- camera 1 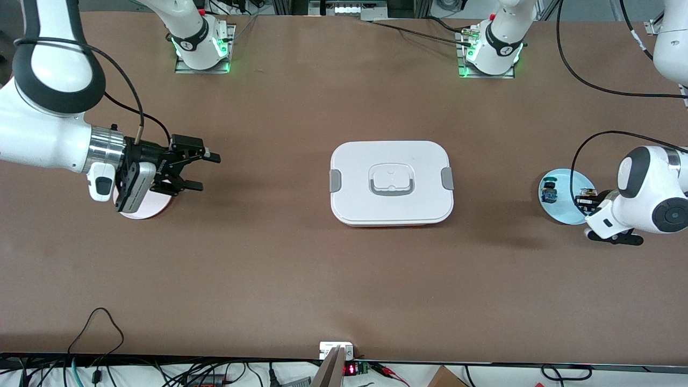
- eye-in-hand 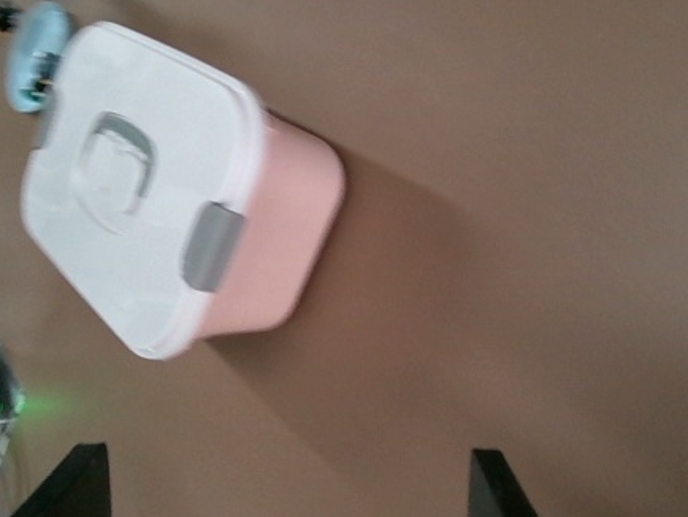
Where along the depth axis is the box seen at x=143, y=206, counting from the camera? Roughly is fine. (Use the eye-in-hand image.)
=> 513 mm.
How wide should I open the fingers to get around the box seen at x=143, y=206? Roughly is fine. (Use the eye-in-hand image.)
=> 235 mm.
